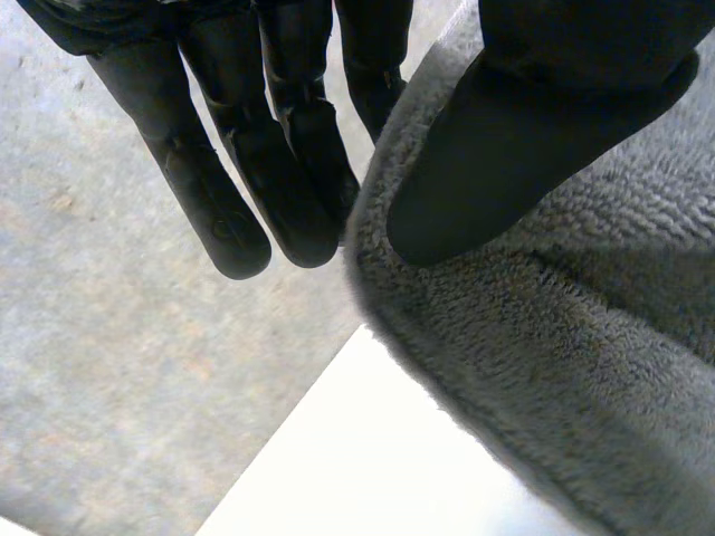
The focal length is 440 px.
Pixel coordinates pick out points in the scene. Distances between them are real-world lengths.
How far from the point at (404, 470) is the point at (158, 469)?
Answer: ~36.0 cm.
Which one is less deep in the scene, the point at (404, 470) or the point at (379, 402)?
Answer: The point at (404, 470).
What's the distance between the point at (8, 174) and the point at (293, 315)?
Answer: ~38.7 cm.
